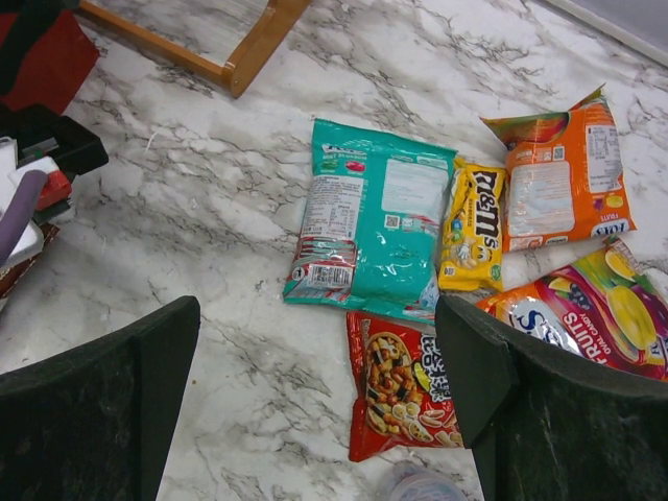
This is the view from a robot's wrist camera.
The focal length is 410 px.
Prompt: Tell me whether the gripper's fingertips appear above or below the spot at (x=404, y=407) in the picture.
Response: above

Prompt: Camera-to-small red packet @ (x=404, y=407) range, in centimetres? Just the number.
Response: 29

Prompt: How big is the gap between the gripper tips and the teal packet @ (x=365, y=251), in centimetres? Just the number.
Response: 19

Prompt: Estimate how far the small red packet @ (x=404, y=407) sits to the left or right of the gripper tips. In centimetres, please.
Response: 6 right

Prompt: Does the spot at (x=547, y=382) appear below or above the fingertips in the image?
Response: below

